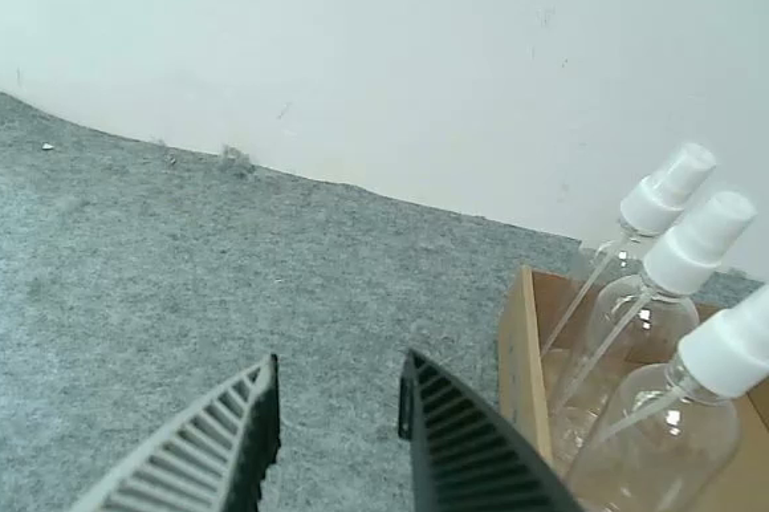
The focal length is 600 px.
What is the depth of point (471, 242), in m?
0.540
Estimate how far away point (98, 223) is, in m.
0.468
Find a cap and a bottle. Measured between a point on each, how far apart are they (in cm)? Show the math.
Cap: at (652, 206), depth ≈ 30.3 cm
Bottle: at (664, 435), depth ≈ 25.8 cm
Offset across the image ≈ 10.5 cm
Depth offset = 30.3 − 25.8 = 4.5 cm
Total distance = √(offset across the image² + depth offset²) = √(10.5² + 4.5²) = 11.4 cm
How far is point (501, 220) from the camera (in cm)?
59.6
